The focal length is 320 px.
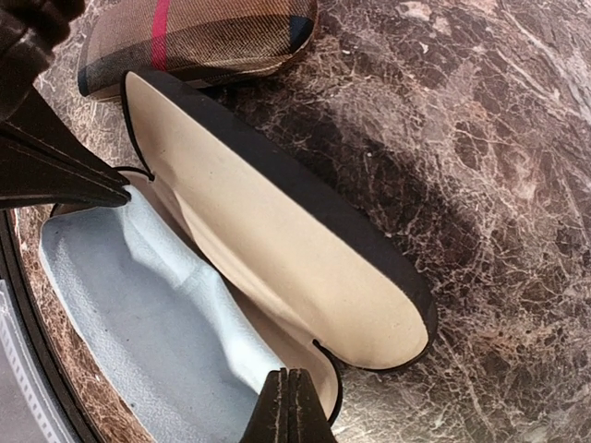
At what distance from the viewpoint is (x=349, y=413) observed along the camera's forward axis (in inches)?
4.67

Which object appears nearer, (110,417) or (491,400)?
(491,400)

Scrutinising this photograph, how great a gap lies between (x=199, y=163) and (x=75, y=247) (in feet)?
0.223

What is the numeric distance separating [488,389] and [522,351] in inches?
0.83

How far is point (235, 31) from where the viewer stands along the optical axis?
0.113m

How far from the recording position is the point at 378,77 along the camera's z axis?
122 millimetres

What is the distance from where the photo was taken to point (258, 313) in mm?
112

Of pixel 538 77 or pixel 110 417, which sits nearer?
pixel 538 77

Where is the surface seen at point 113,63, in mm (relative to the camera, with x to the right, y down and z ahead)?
(-93, -85, 138)

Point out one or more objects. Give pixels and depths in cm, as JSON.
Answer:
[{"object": "dark marble table", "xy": [480, 138], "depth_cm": 10.7}, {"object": "light blue cloth", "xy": [157, 323], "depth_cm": 10.7}, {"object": "closed brown plaid case", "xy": [203, 32], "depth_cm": 11.6}]

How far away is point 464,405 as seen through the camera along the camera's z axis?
0.102 meters

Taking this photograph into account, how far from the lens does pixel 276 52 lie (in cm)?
11.4

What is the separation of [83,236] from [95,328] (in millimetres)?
44

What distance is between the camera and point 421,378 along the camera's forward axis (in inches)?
4.32

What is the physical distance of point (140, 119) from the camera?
119 mm

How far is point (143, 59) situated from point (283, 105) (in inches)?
2.92

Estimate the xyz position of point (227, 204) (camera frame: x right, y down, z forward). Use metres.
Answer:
(-0.019, -0.006, 0.102)

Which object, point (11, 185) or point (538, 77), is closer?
point (11, 185)
